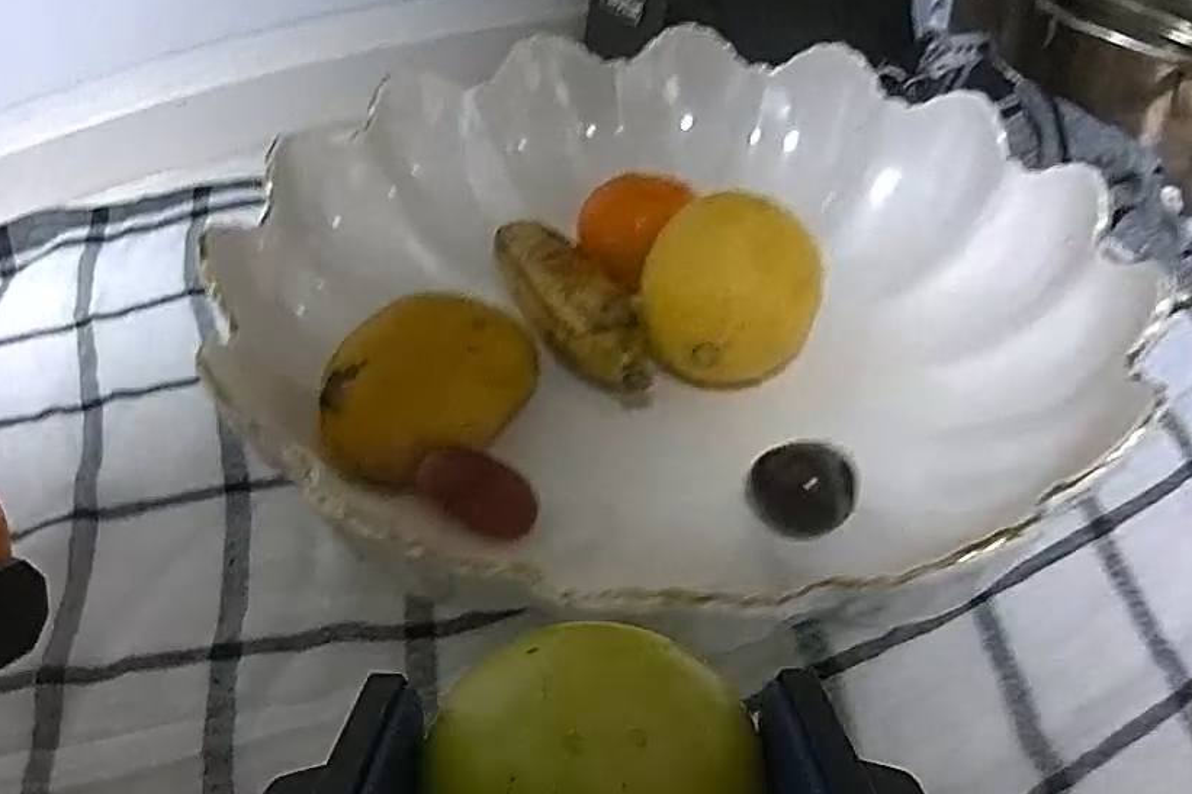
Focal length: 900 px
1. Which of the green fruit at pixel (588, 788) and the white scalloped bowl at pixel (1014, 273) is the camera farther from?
The white scalloped bowl is the more distant one.
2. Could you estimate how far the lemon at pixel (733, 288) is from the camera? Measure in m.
0.253 m, roughly.
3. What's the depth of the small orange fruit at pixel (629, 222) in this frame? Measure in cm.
Estimated at 29.6 cm.
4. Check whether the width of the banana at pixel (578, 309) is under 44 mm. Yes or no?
Yes
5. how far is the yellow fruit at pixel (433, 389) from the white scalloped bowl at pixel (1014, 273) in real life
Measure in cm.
I'd say 19.8 cm.
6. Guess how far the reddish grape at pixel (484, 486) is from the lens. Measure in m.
0.226 m, roughly.
